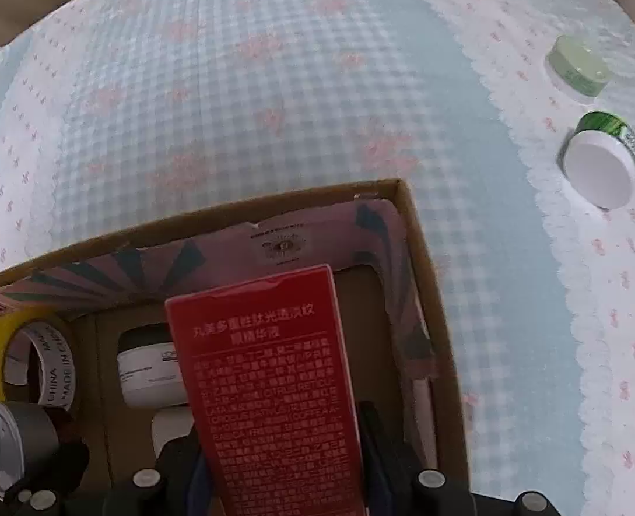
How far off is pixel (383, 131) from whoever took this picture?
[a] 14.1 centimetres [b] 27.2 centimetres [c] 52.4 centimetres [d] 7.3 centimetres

b

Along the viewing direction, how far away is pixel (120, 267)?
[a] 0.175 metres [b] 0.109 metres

a

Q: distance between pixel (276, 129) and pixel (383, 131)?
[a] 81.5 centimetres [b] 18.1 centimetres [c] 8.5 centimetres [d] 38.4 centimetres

c

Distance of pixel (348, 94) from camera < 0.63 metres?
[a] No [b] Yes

b

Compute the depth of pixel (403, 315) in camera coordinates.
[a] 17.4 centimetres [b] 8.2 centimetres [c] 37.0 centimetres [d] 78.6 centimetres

a

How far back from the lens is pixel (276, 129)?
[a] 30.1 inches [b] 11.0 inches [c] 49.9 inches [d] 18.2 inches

b

